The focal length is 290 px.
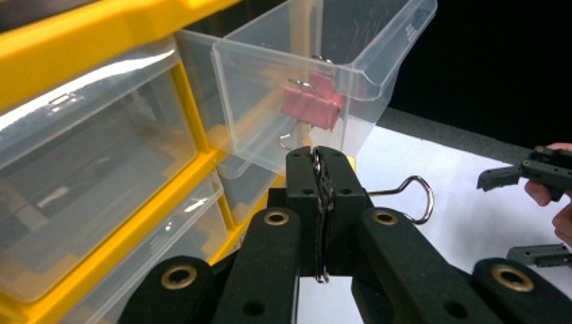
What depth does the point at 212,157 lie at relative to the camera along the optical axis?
7.81 inches

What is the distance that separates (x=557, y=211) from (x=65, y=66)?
0.549 meters

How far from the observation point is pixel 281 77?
0.130 meters

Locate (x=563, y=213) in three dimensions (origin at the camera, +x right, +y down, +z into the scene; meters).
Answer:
(0.300, 0.056, 0.315)

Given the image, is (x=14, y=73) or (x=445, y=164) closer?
(x=14, y=73)

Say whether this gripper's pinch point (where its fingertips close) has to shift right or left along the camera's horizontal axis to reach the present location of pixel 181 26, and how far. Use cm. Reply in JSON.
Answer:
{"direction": "left", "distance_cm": 5.8}

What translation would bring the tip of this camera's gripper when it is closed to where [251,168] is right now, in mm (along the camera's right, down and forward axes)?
(-39, -3, 139)

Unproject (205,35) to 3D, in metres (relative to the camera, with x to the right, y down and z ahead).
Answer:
(-0.037, -0.059, 0.136)

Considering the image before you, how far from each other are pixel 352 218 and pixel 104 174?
12.3cm

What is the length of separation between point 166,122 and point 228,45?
6.1 cm

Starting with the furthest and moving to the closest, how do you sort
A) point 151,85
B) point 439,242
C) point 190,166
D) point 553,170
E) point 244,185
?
point 439,242
point 553,170
point 244,185
point 190,166
point 151,85

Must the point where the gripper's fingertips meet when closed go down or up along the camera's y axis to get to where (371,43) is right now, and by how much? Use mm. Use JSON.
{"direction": "up", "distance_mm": 58}

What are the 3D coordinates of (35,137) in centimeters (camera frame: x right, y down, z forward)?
(-8.8, -0.9, 10.2)

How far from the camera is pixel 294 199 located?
0.083 metres

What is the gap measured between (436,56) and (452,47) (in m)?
0.062

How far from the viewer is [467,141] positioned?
1.304m

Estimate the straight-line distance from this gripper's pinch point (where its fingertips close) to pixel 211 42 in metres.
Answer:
0.080

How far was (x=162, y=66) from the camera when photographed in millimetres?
136

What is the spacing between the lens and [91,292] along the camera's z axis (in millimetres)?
149

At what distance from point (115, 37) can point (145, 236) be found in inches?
4.22

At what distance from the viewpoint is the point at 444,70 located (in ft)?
3.813

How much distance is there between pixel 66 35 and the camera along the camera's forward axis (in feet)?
0.334

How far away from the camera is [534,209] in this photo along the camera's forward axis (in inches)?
15.83

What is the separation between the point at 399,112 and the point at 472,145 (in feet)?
1.154

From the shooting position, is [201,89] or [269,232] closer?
[269,232]

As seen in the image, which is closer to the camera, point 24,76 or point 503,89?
point 24,76

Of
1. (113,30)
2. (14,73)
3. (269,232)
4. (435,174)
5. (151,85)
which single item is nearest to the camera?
(269,232)
